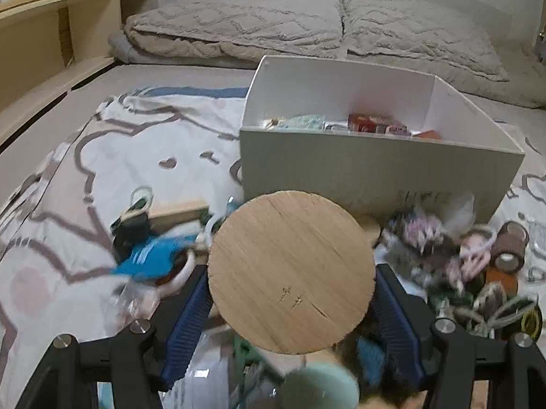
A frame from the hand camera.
open gripper how much for the round wooden disc near x=291, y=260? Tell me briefly. roughly 6.2 cm
Length of the straight line joining the round wooden disc near x=291, y=260 and the white box near x=374, y=174? Tell me briefly. I'd say 16.6 cm.
Compute the depth of the white box near x=374, y=174 in camera coordinates. Tell me briefly. About 24.6 cm.
What's the z-distance of the round wooden disc near x=291, y=260 from the camera? Tell me briefly. 10.4 cm.
